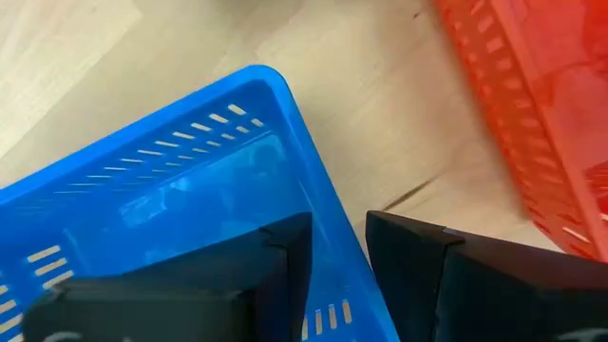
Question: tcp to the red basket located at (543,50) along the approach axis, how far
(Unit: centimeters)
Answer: 4.3

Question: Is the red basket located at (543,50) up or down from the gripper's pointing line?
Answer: up

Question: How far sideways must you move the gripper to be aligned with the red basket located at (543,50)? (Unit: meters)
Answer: right: 0.091

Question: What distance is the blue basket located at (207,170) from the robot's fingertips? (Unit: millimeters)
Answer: 71

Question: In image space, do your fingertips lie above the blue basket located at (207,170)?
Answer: no

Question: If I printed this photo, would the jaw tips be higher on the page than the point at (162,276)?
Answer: yes

